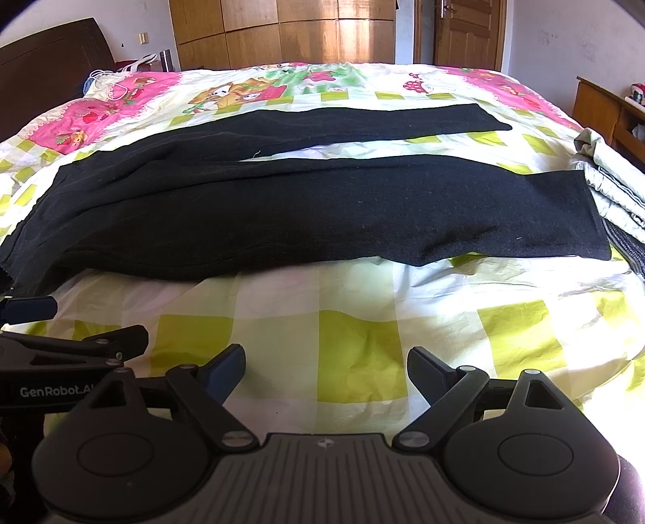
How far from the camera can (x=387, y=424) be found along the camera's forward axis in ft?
0.445

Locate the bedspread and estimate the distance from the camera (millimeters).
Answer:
[363, 322], 183 millimeters

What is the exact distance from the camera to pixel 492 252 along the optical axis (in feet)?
0.721

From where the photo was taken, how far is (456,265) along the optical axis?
0.216 metres

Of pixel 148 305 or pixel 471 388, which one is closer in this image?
pixel 471 388

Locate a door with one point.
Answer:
(467,32)

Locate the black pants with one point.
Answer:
(306, 201)

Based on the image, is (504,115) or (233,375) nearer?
(233,375)

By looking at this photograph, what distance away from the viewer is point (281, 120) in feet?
1.268

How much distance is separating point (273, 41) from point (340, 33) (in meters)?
0.496

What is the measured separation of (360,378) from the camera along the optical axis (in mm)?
156

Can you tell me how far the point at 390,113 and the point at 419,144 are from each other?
4.39 inches

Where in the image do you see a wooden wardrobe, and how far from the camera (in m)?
(281,32), 1.625 m

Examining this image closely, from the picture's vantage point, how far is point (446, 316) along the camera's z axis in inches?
7.22

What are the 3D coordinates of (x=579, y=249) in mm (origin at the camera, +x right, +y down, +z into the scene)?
(248, -29, 213)

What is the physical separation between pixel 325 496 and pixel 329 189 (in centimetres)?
26.8

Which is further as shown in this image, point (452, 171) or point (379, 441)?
point (452, 171)

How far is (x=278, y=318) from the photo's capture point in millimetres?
189

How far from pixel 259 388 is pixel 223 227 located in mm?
147

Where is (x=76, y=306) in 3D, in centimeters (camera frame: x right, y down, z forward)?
(-21.8, 2.4, 19.9)

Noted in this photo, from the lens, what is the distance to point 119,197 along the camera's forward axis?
0.292 meters
